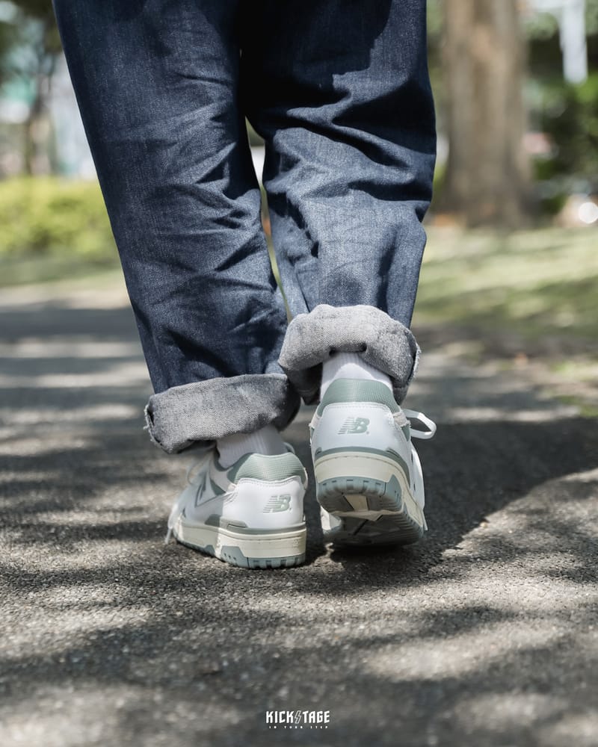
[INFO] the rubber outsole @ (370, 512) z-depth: 1.4 metres.
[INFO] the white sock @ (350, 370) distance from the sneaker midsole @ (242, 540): 0.2 metres.
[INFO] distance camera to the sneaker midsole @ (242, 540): 1.5 metres.
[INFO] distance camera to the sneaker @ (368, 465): 1.4 metres.
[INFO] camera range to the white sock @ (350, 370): 1.5 metres.
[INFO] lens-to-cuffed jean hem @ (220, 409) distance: 1.5 metres.
